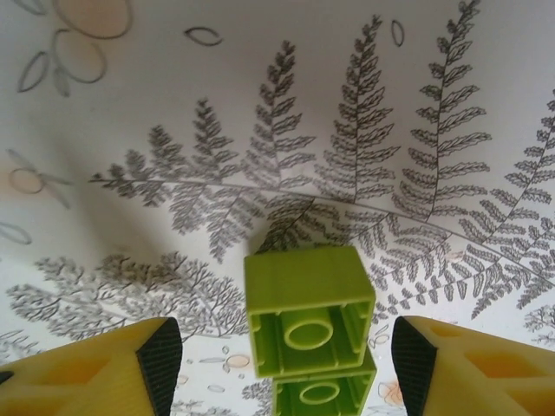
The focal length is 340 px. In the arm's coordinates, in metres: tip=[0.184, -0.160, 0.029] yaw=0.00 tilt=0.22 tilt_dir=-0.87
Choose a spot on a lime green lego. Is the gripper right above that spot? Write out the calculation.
Lime green lego: at (310, 298)
Going straight down, the gripper lands at: (286, 332)
Gap right in the picture ≈ 0.006 m
Gap up in the picture ≈ 0.017 m
Picture right, in the arm's axes = (cos(yaw), sin(yaw)) = (cos(0.00), sin(0.00)) = (1.000, 0.000)
Picture up, in the arm's axes = (-sin(yaw), cos(yaw)) = (0.000, 1.000)
Move = gap right × picture right + gap up × picture up = 0.006 × (1.000, 0.000) + 0.017 × (0.000, 1.000) = (0.006, 0.017) m
Goal = tip + move = (0.184, -0.160) + (0.006, 0.017) = (0.190, -0.143) m
Length of the move = √(0.006² + 0.017²) = 0.018 m
Lined up (within 0.02 m)? 0.018 < 0.02, so yes
